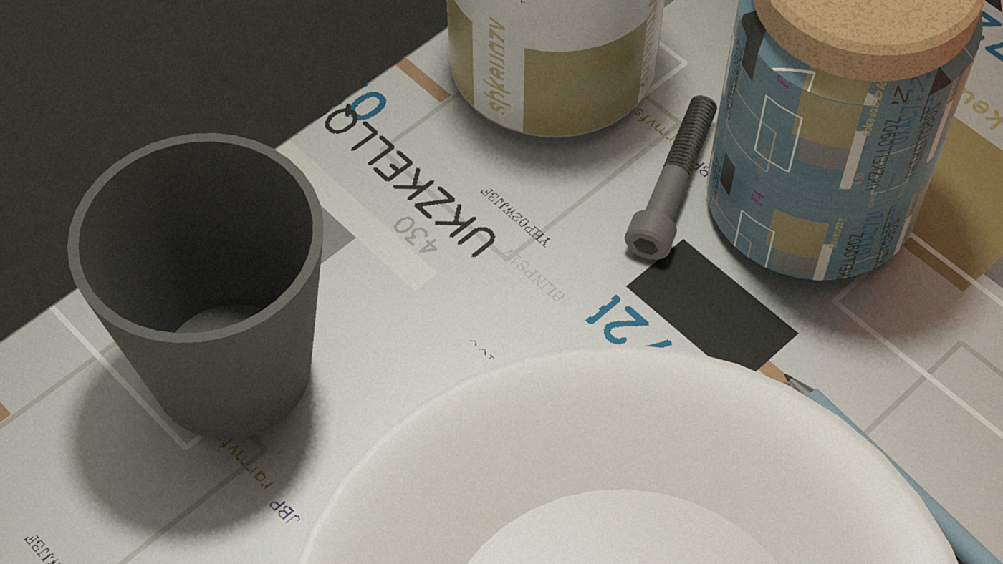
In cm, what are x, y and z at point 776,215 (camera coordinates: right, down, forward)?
(8.6, -2.1, 52.1)

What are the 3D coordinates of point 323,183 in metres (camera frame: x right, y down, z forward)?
(-0.061, -0.034, 0.570)

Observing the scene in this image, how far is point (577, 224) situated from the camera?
56.1 cm

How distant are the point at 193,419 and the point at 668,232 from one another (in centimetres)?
16.3

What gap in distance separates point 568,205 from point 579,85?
0.134 feet

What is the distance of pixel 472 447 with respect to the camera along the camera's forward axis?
50.1 centimetres

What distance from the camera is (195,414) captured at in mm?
498

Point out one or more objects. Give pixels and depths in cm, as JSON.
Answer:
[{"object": "bolt", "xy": [671, 184], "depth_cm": 55.5}]

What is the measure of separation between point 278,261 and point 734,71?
150mm

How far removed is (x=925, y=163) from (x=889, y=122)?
0.037 meters

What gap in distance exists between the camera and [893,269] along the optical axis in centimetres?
55.1

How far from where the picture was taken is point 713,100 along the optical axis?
590mm

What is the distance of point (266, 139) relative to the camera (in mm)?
1098

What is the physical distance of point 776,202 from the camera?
1.691ft

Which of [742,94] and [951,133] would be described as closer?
[742,94]

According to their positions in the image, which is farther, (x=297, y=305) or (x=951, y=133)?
(x=951, y=133)

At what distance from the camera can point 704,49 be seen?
603 millimetres

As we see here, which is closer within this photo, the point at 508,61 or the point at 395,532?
the point at 395,532
